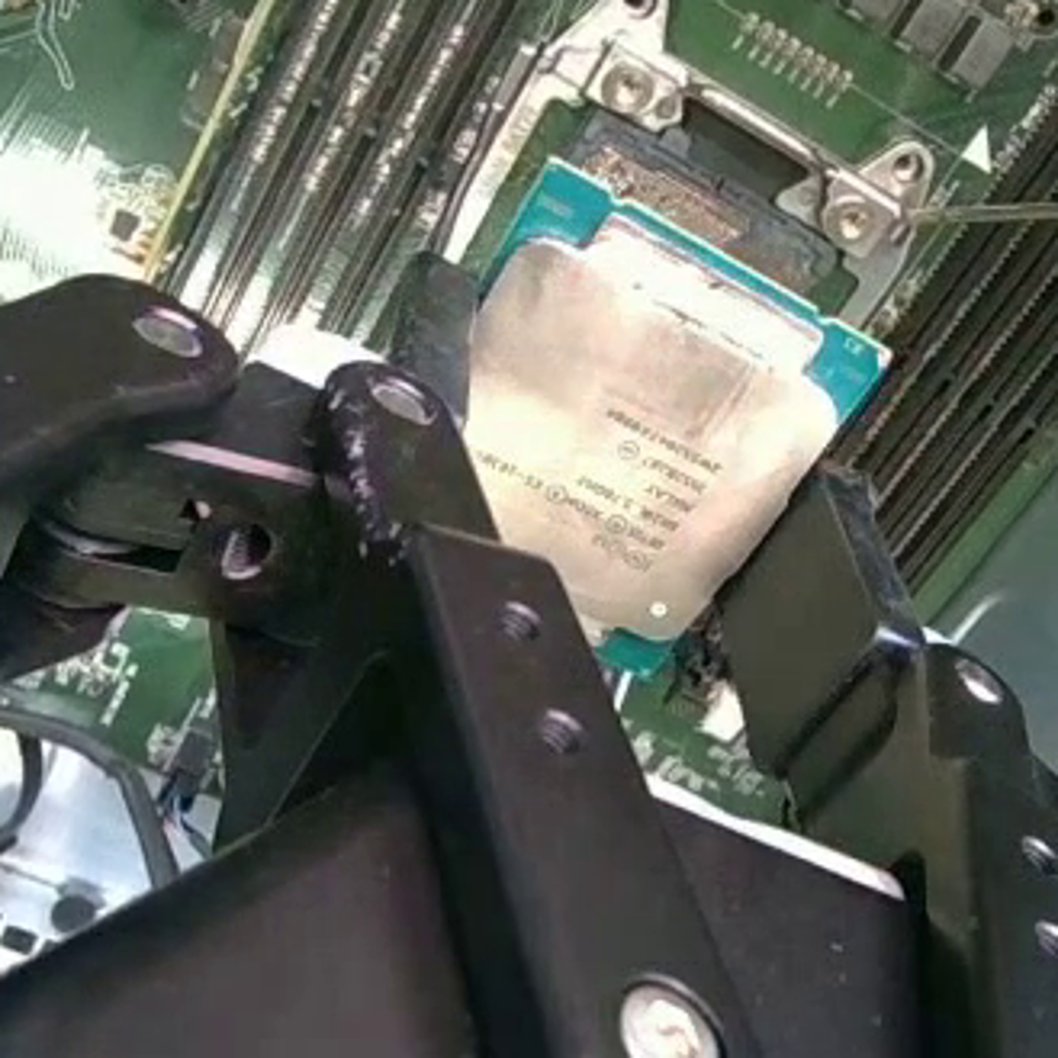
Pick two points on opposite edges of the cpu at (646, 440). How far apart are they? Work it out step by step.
True size: about 4.2 cm
Edge pixels: (473, 335), (775, 519)
Apparent size = sqrt((775 - 473)^2 + (519 - 335)^2) = 354 px
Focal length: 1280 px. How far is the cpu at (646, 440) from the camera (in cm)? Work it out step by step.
Depth = focal length * true size / apparent size = 1280 * 4.2 / 354 = 15.2 cm
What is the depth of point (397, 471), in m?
0.104
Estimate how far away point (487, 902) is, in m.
0.069
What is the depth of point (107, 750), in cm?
26.5
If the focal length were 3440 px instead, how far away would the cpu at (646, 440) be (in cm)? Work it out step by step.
Depth = focal length * true size / apparent size = 3440 * 4.2 / 354 = 40.8 cm
